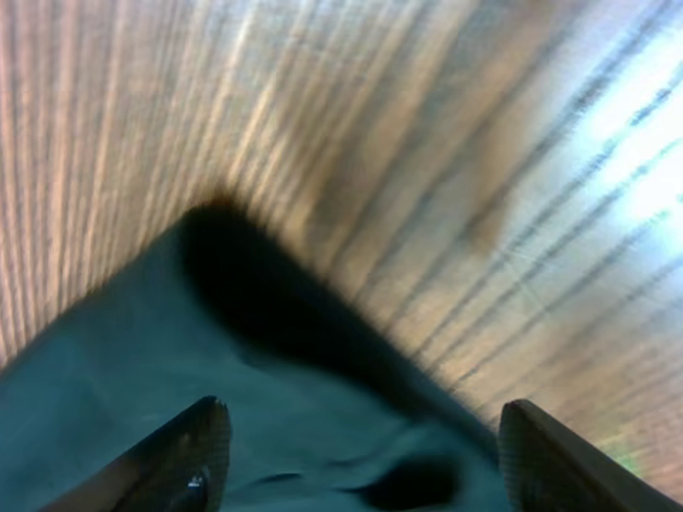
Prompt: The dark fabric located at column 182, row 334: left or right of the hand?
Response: To center on the dark fabric located at column 182, row 334, the arm must translate left.

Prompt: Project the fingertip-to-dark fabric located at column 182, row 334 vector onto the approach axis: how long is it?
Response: The gripper's remaining advance to be level with the dark fabric located at column 182, row 334 is 0.054 m.

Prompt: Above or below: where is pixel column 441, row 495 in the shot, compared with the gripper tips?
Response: In the shot, pixel column 441, row 495 is below the gripper tips.

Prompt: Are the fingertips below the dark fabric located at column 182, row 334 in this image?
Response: Yes.

